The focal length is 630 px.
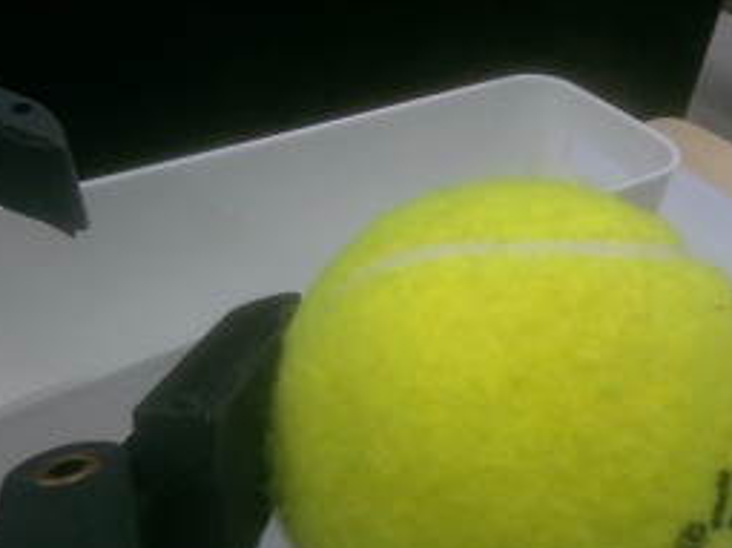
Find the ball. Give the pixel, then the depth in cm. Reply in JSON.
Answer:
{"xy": [518, 405], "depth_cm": 5.1}

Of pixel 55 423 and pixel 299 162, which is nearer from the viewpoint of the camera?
pixel 55 423

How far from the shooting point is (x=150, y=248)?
25.0 centimetres

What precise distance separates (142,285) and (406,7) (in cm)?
90.8

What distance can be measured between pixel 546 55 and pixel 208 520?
1233 millimetres

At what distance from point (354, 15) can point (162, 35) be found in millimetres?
291

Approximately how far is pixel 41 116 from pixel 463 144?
0.667 feet

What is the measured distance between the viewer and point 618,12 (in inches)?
44.29

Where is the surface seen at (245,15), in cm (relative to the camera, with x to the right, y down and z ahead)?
(-17.5, -38.5, 96.9)

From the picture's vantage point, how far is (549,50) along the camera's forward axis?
3.778 ft

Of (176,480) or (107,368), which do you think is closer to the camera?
(176,480)

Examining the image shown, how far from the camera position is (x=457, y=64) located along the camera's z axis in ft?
3.71

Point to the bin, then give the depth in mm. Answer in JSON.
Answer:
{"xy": [130, 248], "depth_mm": 247}

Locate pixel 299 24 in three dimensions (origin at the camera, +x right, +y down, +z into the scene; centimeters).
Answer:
(-9.8, -38.9, 100.2)

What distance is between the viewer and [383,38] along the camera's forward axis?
1059mm

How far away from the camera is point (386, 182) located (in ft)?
0.93

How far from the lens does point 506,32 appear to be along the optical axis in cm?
111.3

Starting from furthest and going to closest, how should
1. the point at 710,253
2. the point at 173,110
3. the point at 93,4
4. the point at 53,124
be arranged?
1. the point at 173,110
2. the point at 93,4
3. the point at 710,253
4. the point at 53,124

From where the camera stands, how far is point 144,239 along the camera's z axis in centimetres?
24.8
